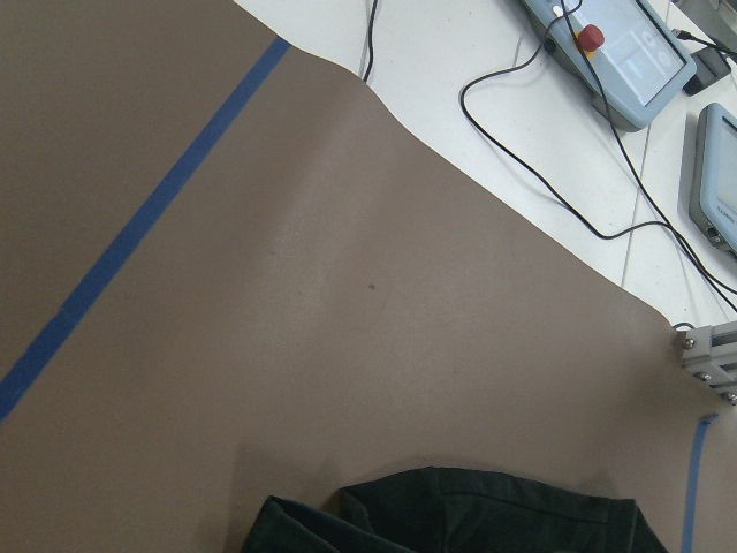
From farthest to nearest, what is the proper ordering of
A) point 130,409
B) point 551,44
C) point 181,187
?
point 551,44 → point 181,187 → point 130,409

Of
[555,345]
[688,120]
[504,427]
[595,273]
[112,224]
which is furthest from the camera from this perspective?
[688,120]

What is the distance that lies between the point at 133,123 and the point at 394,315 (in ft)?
0.566

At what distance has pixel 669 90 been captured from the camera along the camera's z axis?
695mm

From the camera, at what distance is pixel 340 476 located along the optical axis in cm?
26.7

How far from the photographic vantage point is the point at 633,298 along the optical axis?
1.349 feet

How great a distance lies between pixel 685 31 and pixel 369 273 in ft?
2.537

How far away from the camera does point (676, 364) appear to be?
1.345 feet

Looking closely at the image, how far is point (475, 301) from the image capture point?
0.340 metres

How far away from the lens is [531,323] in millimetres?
356

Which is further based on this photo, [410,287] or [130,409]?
[410,287]

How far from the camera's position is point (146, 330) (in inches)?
9.69

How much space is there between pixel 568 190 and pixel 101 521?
0.532 meters

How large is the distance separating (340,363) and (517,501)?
0.131 metres

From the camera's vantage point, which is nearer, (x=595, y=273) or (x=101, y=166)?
(x=101, y=166)

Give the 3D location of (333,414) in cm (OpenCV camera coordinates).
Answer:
(-1.8, 6.9, 27.5)

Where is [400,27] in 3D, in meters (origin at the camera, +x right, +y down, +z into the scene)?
(0.032, -0.258, 0.548)

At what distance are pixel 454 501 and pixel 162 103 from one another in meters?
0.263

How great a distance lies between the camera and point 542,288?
37.1 centimetres

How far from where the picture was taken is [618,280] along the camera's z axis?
0.580 metres

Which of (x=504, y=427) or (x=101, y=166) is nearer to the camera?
(x=101, y=166)

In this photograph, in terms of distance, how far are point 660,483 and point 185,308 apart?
332mm

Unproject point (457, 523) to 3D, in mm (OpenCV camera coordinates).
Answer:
(47, 130, 285)
